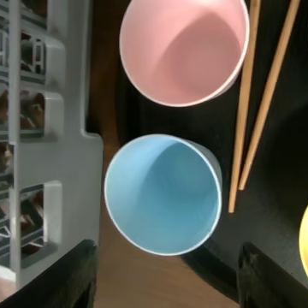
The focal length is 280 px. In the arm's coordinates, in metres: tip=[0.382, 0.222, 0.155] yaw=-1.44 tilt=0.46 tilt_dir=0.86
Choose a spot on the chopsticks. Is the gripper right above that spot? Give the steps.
Chopsticks: at (267, 99)
Where the gripper would land: (223, 178)
Offset right in the image ≈ 0.035 m
Offset up in the image ≈ 0.067 m
Image right, in the arm's axes = (cos(yaw), sin(yaw)) = (cos(-1.44), sin(-1.44)) = (0.130, -0.991)
Image up, in the arm's axes = (-sin(yaw), cos(yaw)) = (0.991, 0.130)
Move = offset right · image right + offset up · image up = 0.035 · (0.130, -0.991) + 0.067 · (0.991, 0.130) = (0.071, -0.026) m
Target = tip + move = (0.382, 0.222) + (0.071, -0.026) = (0.453, 0.196) m
Distance to move = √(0.071² + (-0.026)²) = 0.076 m
Lined up (within 0.02 m)? 0.076 ≥ 0.02, so no
